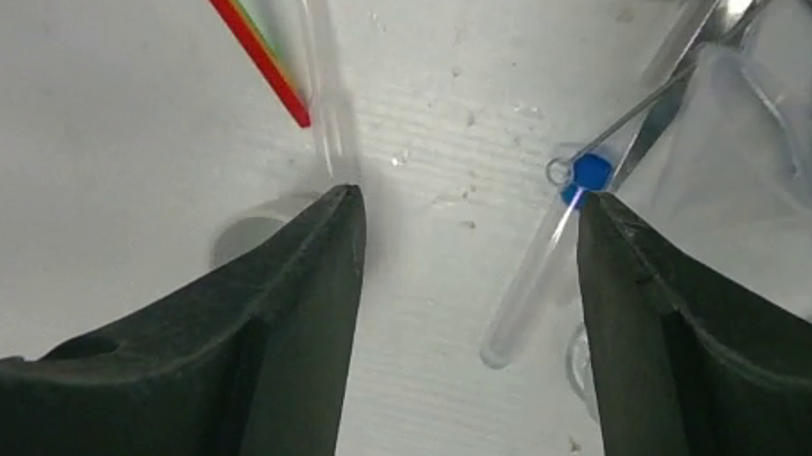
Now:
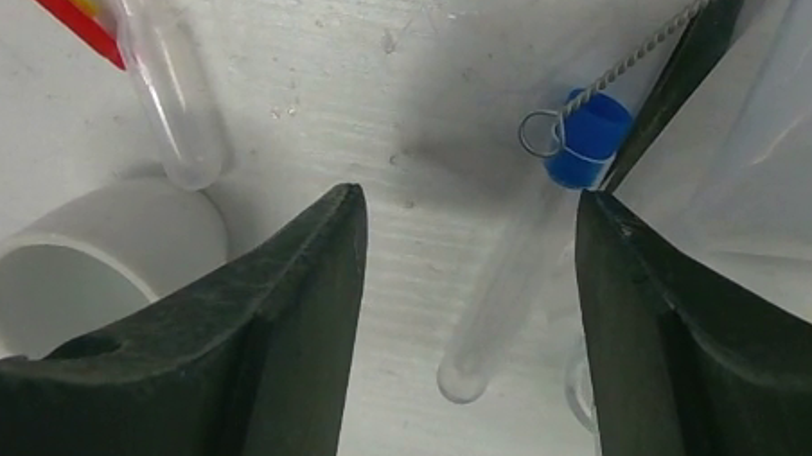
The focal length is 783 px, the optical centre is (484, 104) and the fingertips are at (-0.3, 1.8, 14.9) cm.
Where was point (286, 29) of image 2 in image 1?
[409, 108]
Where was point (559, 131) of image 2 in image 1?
[570, 173]
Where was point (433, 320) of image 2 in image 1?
[479, 311]
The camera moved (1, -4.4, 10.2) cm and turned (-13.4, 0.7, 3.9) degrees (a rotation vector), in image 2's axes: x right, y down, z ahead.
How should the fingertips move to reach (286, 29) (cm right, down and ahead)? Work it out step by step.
Same point in image 1: (409, 108)
Lens distortion: small
With the camera's turn undone = (409, 108) rotated by (13.4, -0.7, -3.9) degrees = (391, -73)
Parallax in x = 391 - 286 = 105 px
Pixels from centre = 391 - 484 = -93 px
Depth = (focal length * move right - pixels from centre * move ahead) / parallax = (783 * 1 - (-93) * 10.2) / 105 = (783 - (-948.6)) / 105 = 1731.6 / 105 = 16.5 cm
Right of the camera = (x - centre x) * depth / focal length = (286 - 484) * 16.5 / 783 = -4.2 cm
Down from the camera = (y - centre y) * depth / focal length = (29 - 104) * 16.5 / 783 = -1.6 cm
From the fingertips = (right, down, depth) - fingertips = (-4.2, -1.6, 16.5) - (-0.3, 1.8, 14.9) = (-3.9, -3.4, 1.6) cm
Between the fingers? no
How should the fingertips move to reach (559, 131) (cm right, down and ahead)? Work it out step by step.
Same point in image 1: (570, 173)
Lens distortion: small
With the camera's turn undone = (570, 173) rotated by (13.4, -0.7, -3.9) degrees = (559, -17)
Parallax in y = -17 - 131 = -148 px
Pixels from centre = -17 - 104 = -121 px
Depth = (focal length * move down - pixels from centre * move ahead) / parallax = (783 * (-4.4) - (-121) * 10.2) / (-148) = (-3445.2 - (-1234.2)) / (-148) = -2211 / (-148) = 14.9 cm
Right of the camera = (x - centre x) * depth / focal length = (559 - 484) * 14.9 / 783 = 1.4 cm
Down from the camera = (y - centre y) * depth / focal length = (131 - 104) * 14.9 / 783 = 0.5 cm
From the fingertips = (right, down, depth) - fingertips = (1.4, 0.5, 14.9) - (-0.3, 1.8, 14.9) = (1.7, -1.3, 0.0) cm
Between the fingers? maybe
